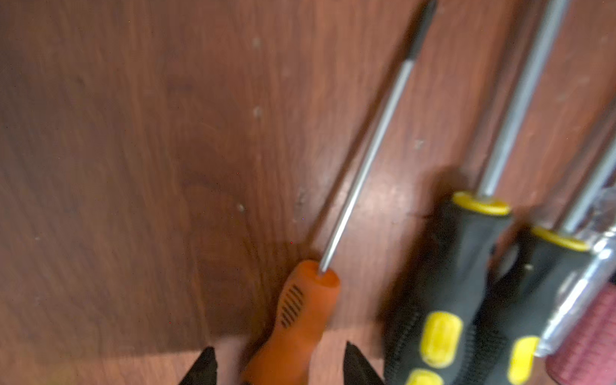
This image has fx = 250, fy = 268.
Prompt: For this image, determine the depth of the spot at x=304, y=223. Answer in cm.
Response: 8.4 centimetres.

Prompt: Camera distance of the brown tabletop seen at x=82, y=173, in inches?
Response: 2.5 inches.

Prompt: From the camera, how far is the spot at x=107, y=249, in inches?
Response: 2.9 inches.

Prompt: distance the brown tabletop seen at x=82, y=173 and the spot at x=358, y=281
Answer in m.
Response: 0.096 metres.

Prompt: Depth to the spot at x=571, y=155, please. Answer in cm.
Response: 9.5 centimetres.

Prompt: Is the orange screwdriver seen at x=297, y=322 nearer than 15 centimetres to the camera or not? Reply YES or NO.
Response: YES.

